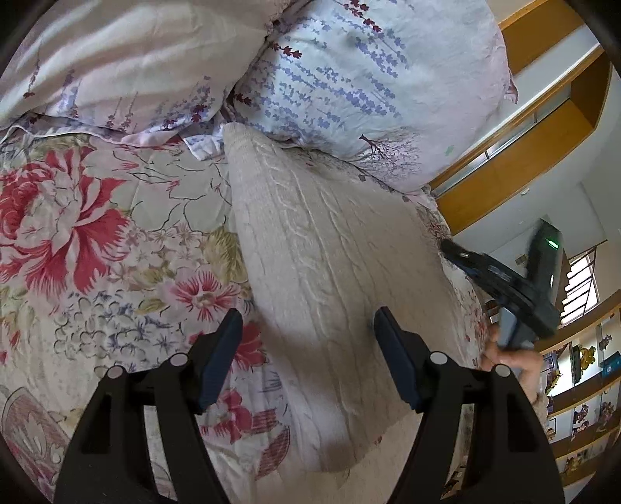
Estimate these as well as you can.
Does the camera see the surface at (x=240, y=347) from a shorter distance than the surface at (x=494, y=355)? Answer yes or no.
Yes.

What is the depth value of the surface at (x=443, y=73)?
19.3 centimeters.

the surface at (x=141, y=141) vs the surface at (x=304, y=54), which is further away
The surface at (x=304, y=54).

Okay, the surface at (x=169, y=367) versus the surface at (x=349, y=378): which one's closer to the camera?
The surface at (x=169, y=367).

